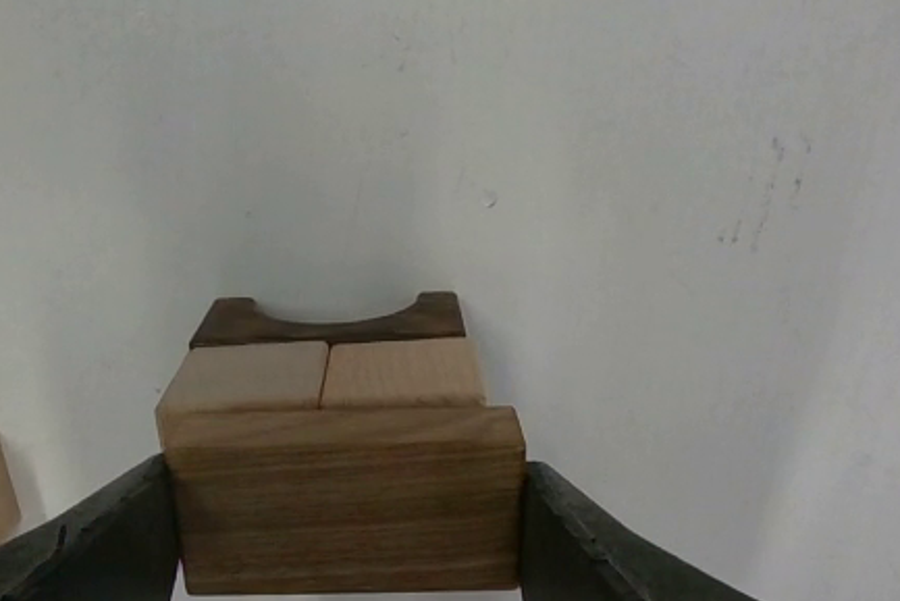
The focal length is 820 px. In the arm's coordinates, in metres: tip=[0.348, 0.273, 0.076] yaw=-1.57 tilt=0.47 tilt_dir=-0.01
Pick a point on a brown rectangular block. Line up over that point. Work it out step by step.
Brown rectangular block: pixel (387, 500)
Going straight down, the gripper lands at: (349, 477)
Gap right in the image ≈ 0.007 m
Gap up in the image ≈ 0.002 m
Image right, in the arm's axes = (cos(yaw), sin(yaw)) = (cos(-1.57), sin(-1.57)) = (0.001, -1.000)
Image up, in the arm's axes = (-sin(yaw), cos(yaw)) = (1.000, 0.001)
Move = gap right × image right + gap up × image up = 0.007 × (0.001, -1.000) + 0.002 × (1.000, 0.001) = (0.002, -0.007) m
Goal = tip + move = (0.348, 0.273) + (0.002, -0.007) = (0.350, 0.266) m
Length of the move = √(0.002² + (-0.007)²) = 0.007 m
Lined up before moving (within 0.02 m)? 0.007 < 0.02, so yes
